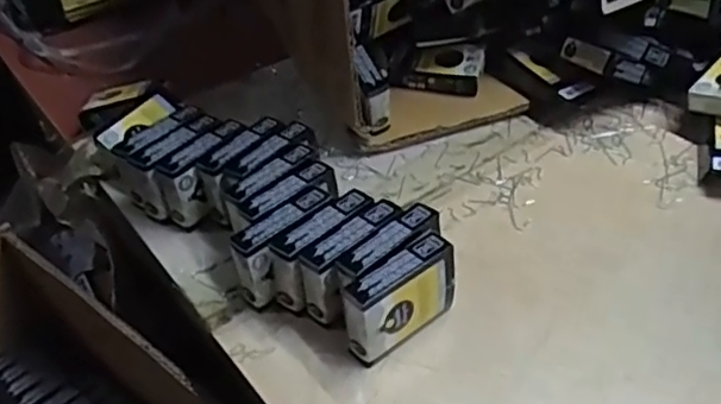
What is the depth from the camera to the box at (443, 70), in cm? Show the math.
Edge pixels: (411, 63), (482, 72)
Physical span across the view ≈ 6.4 cm
Apparent span = √((482 − 411)² + (72 − 63)²) = 72 px
Focal length ≈ 700 px
Depth = focal length × physical span ÷ apparent span = 700 × 6.4 ÷ 72 = 62.2 cm
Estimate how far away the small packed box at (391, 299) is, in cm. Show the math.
Edge pixels: (347, 336), (454, 257)
Physical span across the view ≈ 8.0 cm
Apparent span = √((454 − 347)² + (336 − 257)²) = 133 px
Depth = focal length × physical span ÷ apparent span = 700 × 8.0 ÷ 133 = 42.1 cm
